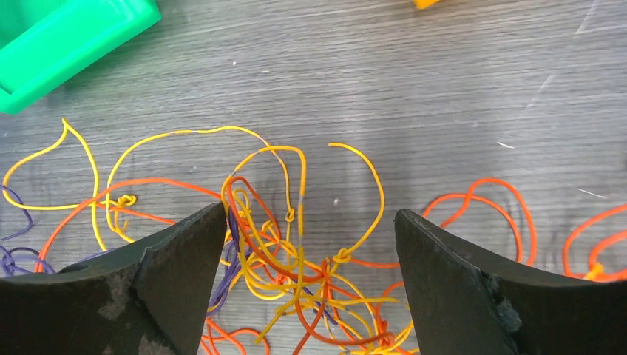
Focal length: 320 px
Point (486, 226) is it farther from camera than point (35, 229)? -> Nope.
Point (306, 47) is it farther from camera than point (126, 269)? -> Yep.
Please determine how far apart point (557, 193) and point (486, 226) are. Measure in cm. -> 3.9 centimetres.
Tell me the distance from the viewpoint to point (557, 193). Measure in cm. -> 16.3 centimetres.
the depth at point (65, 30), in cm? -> 17.8 centimetres.
